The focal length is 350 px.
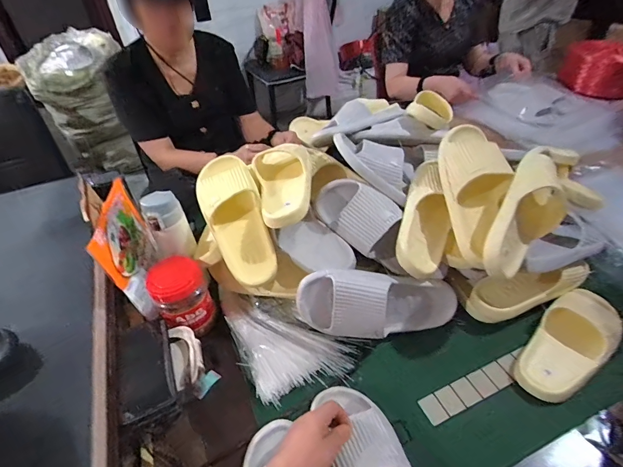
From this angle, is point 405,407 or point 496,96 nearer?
point 405,407

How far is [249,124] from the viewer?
118.3 centimetres

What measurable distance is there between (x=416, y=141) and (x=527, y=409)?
51.2cm

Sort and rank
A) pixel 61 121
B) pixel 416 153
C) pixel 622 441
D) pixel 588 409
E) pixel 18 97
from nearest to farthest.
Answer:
pixel 622 441, pixel 588 409, pixel 416 153, pixel 18 97, pixel 61 121

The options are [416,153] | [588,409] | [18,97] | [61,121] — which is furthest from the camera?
[61,121]

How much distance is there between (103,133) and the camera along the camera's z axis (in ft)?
7.15

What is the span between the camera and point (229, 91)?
3.751ft

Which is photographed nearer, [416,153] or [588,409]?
[588,409]

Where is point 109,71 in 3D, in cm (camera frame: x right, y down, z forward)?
(-58.1, -46.5, 101.6)

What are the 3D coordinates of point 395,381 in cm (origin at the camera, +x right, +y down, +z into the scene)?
(13.7, 24.3, 58.0)

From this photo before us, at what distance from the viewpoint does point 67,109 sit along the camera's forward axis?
6.712 ft

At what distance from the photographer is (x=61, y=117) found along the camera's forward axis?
2126 mm

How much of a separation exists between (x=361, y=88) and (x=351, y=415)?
249.7 cm

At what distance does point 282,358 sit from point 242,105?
879mm

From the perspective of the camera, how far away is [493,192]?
0.58m

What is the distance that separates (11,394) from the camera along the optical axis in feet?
1.55

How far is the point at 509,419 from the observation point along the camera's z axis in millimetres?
518

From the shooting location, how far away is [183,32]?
103.9cm

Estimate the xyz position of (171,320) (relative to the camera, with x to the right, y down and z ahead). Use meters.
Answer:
(-0.240, 0.149, 0.605)

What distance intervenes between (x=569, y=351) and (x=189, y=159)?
1011mm

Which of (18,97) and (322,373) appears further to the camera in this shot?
(18,97)

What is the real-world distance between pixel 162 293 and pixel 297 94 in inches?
87.51

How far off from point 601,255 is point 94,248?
870mm
